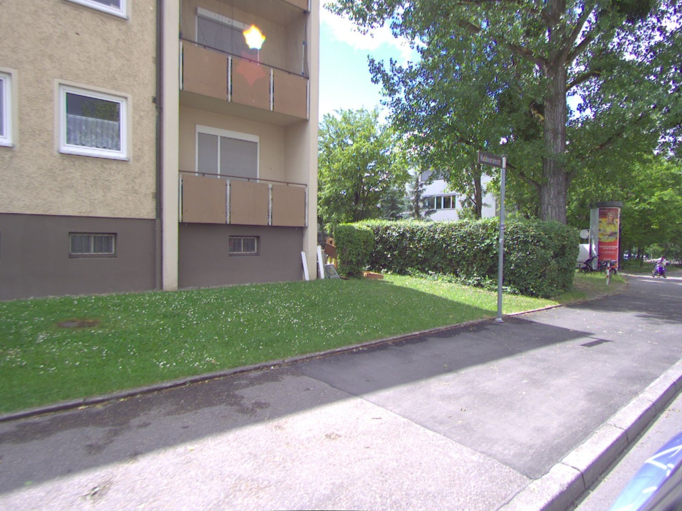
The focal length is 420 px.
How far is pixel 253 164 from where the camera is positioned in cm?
1143

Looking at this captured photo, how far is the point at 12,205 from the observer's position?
721 cm

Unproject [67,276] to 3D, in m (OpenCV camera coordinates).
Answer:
(-5.20, 0.38, 7.80)

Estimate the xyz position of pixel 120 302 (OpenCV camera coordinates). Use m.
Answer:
(-3.61, 0.75, 6.78)

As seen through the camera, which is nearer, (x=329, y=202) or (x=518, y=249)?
(x=518, y=249)

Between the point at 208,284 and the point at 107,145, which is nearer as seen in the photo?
the point at 107,145

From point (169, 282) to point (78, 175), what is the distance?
8.72ft

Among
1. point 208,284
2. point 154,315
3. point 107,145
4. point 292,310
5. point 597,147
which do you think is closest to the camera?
point 154,315

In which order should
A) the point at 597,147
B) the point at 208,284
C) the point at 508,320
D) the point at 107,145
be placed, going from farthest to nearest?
1. the point at 597,147
2. the point at 208,284
3. the point at 107,145
4. the point at 508,320

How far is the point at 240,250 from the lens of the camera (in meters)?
10.5

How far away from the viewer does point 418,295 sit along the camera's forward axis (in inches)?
371

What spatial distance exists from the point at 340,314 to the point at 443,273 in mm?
6472

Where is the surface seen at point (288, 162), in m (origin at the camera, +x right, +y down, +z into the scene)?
(-1.50, -2.55, 11.92)

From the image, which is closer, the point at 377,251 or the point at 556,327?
the point at 556,327

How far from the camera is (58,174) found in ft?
25.0

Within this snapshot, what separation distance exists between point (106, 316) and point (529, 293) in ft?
32.1

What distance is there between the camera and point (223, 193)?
960 centimetres

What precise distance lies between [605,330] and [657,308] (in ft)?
13.9

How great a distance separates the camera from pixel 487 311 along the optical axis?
837cm

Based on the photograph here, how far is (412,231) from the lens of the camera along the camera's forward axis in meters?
14.1

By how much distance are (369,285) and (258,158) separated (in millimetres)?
4623

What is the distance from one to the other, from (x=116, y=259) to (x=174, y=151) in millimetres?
2454

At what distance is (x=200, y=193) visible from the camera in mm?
9243
